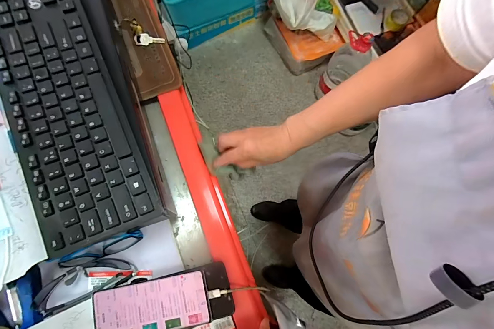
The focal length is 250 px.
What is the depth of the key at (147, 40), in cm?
45.4
